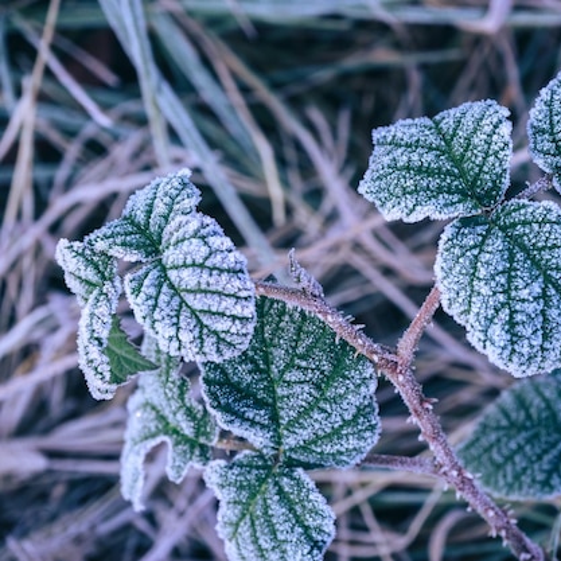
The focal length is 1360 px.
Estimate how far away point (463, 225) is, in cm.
34.5
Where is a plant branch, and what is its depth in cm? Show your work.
Position in the image: (401, 463)
Opposite edges: (363, 459), (437, 470)
Size in the image = sqrt((437 - 363)^2 + (470 - 459)^2) = 75 px
Real size: about 2.0 cm
Distance from the camera = focal length * real size / size in the image = 1360 * 2.0 / 75 = 36.3 cm
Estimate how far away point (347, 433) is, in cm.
36.5
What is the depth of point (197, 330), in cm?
32.7
